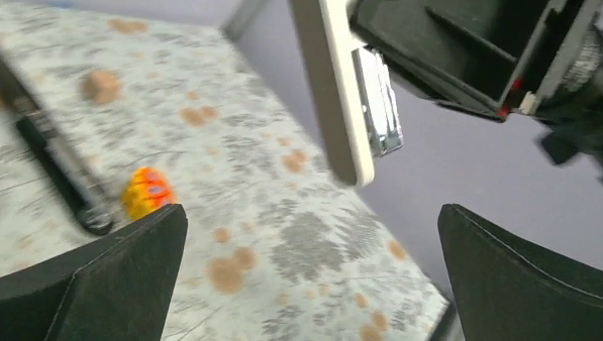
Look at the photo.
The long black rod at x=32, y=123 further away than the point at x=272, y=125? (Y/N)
N
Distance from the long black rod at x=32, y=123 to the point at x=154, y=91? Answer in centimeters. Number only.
21.4
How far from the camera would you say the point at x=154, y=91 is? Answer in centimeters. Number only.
64.3
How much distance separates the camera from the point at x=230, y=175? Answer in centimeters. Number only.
62.5
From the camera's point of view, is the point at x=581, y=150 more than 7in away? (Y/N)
Y
